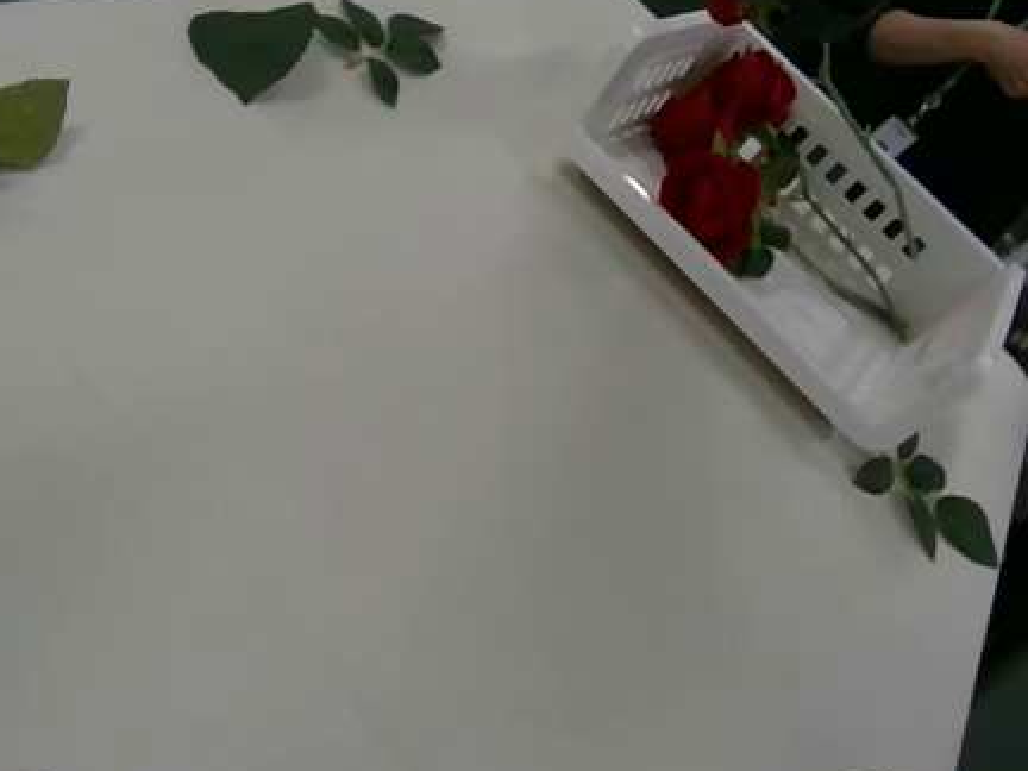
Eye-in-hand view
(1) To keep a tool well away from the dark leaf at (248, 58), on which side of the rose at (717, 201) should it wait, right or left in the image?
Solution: Right
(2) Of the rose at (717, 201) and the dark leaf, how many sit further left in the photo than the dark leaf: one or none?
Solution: None
